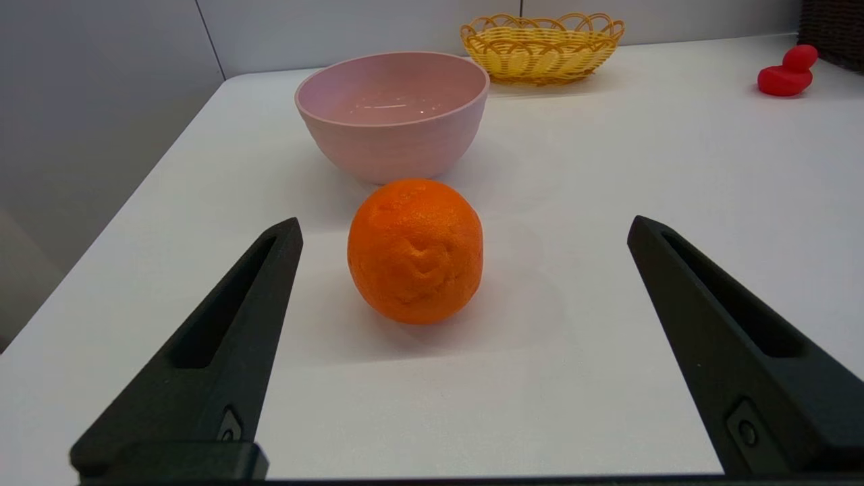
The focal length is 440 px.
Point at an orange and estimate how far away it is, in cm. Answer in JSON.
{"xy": [415, 235], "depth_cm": 20.9}
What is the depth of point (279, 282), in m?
0.102
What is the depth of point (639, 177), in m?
0.352
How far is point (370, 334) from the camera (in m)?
0.250
